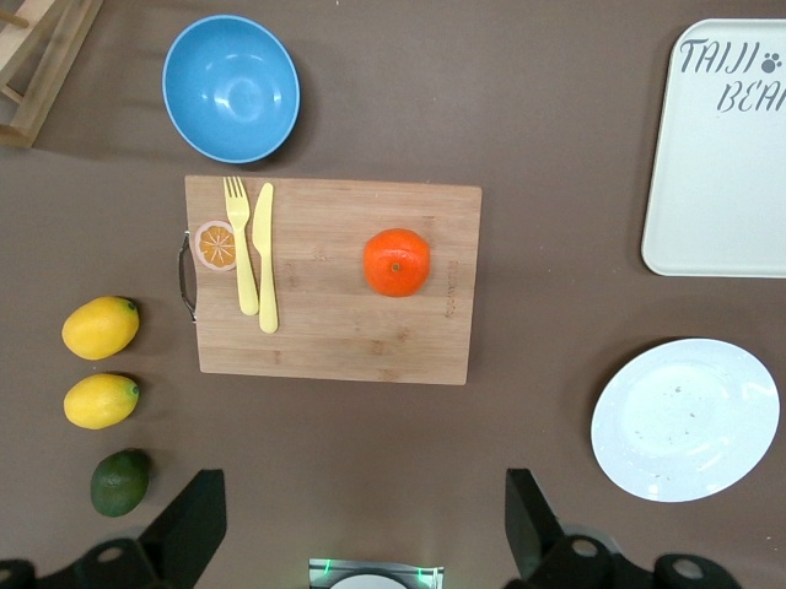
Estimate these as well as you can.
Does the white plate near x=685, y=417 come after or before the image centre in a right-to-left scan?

before

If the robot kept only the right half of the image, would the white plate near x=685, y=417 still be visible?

yes

